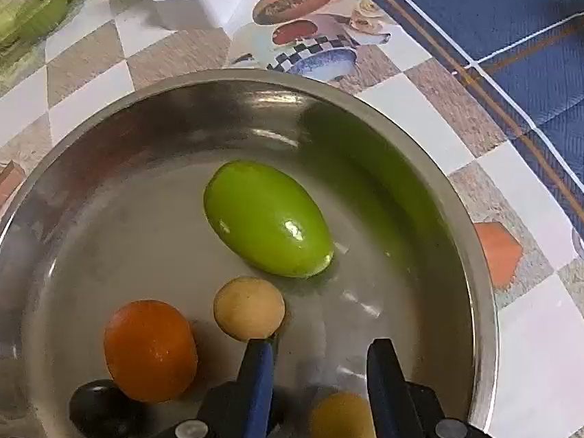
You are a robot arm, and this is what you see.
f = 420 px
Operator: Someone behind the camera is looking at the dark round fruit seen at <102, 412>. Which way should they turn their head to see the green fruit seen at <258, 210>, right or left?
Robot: right
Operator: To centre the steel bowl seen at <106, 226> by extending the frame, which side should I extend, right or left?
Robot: left
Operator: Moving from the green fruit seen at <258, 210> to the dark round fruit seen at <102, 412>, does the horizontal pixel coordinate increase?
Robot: no
